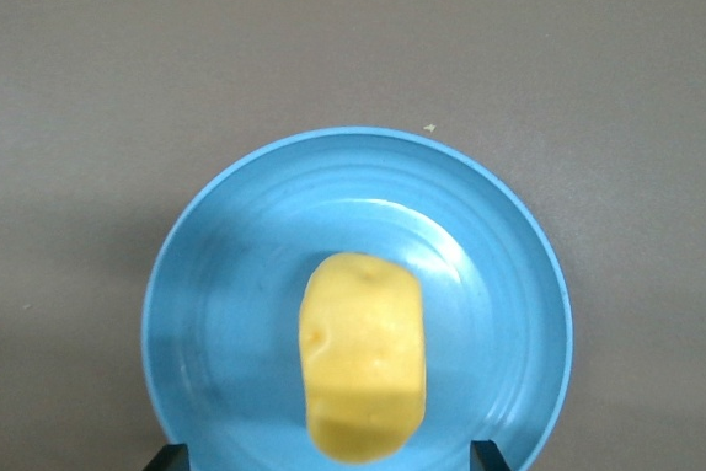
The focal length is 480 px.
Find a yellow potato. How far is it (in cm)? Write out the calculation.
Location: (360, 314)
Edges: (358, 254), (366, 462)
Span in the image = √((366 − 358)² + (462 − 254)²) = 208 px
Physical span ≈ 8.9 cm
Depth = focal length × physical span / span in the image = 480 × 8.9 / 208 = 20.5 cm
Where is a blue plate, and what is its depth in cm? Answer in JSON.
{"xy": [390, 194], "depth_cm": 22.6}
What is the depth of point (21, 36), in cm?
23.4
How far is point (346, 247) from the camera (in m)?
0.232
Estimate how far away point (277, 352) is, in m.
0.237
